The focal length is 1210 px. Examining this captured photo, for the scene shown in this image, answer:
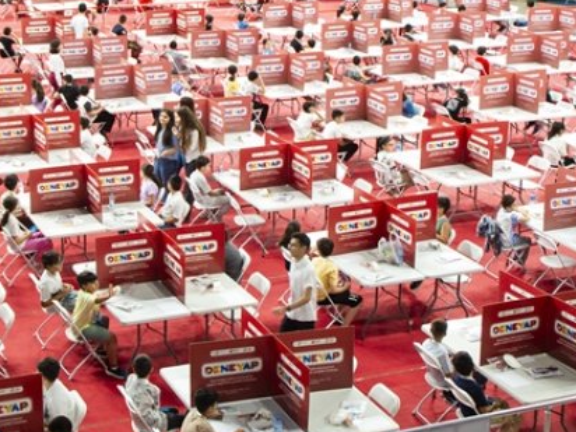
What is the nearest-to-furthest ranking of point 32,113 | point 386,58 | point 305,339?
1. point 305,339
2. point 32,113
3. point 386,58

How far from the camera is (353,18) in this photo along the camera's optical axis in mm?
27699

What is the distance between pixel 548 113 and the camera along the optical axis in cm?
2103

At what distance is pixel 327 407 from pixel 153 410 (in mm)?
1518

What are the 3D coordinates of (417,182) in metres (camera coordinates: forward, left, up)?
(17.88, -1.85, 0.50)

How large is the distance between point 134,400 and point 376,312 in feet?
15.5

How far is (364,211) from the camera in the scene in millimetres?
14173

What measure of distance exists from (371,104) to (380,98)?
0.78 ft

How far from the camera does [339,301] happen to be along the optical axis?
13.7m

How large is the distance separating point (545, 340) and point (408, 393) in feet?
5.37

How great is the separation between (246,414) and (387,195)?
7.61 metres

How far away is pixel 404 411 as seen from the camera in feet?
40.9

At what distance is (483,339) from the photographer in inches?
457

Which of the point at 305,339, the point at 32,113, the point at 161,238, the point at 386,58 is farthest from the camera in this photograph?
the point at 386,58

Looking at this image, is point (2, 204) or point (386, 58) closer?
point (2, 204)

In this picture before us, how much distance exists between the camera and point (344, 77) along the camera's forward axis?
2365 centimetres

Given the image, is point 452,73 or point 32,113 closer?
point 32,113

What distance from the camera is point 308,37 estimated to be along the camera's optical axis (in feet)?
85.3

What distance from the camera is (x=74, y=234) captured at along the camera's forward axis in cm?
1446

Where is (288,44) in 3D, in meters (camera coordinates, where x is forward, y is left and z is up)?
(26.59, -0.01, 3.78)

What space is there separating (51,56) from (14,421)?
1418cm

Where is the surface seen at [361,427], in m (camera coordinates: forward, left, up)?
(10.45, -0.60, -1.76)
